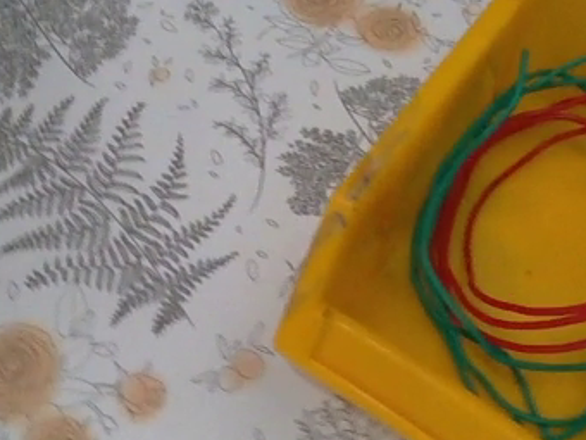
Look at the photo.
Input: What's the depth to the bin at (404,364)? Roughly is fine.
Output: 9 inches
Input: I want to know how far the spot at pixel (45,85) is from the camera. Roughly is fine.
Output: 13 inches
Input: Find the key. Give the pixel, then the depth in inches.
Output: key not visible
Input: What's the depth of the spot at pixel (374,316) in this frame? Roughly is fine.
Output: 11 inches
